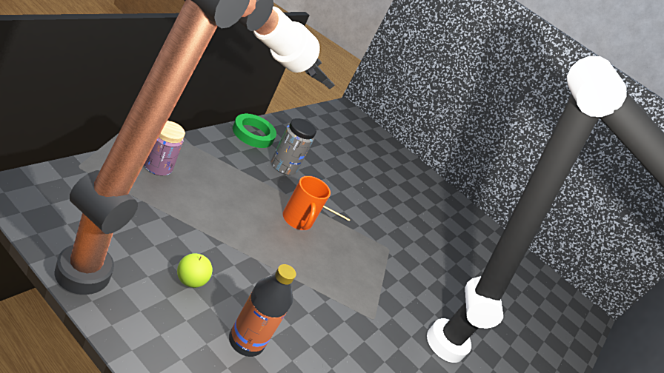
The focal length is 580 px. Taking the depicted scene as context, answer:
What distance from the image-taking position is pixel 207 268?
1.010 m

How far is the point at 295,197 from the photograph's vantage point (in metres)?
1.253

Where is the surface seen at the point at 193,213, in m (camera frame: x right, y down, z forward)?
(-0.281, 0.055, 1.175)

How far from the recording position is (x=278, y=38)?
3.371ft

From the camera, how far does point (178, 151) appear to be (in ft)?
3.912

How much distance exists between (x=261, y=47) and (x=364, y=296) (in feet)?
3.215

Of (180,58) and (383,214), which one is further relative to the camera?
(383,214)

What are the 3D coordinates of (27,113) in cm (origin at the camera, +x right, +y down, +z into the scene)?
(-70.9, -17.0, 134.9)

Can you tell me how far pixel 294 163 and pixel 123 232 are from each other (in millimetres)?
467

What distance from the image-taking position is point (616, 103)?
84.2 cm

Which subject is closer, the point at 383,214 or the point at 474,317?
the point at 474,317

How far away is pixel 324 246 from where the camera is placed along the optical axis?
1.277 meters

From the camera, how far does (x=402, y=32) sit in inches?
68.15

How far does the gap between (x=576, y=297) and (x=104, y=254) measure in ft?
4.068

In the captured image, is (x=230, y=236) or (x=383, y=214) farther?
(x=383, y=214)

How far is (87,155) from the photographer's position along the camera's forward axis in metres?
1.167

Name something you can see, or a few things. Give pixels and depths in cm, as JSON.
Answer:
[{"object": "jar", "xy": [293, 146], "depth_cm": 136.5}, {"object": "bottle", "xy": [263, 312], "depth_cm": 90.8}, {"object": "mug", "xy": [306, 203], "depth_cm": 124.0}]

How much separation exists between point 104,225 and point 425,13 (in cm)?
117.4
